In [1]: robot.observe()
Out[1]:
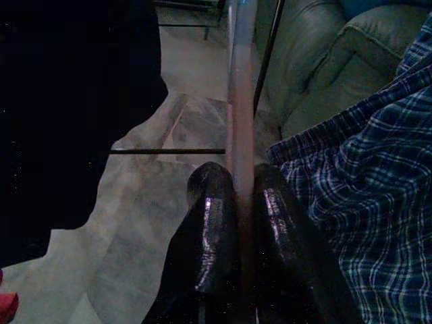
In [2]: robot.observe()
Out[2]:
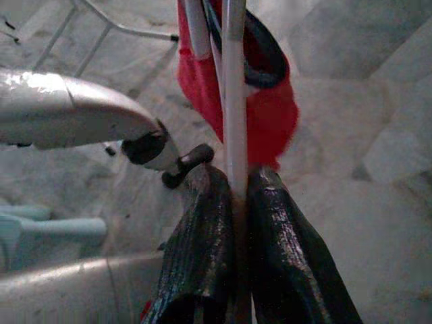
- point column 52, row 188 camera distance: 96 cm
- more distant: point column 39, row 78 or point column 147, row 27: point column 147, row 27
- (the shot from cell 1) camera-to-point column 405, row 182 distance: 17 cm
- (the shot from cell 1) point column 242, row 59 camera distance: 10 cm
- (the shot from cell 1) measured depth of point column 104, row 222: 73 cm
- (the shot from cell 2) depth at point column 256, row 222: 7 cm
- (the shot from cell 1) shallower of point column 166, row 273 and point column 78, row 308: point column 166, row 273
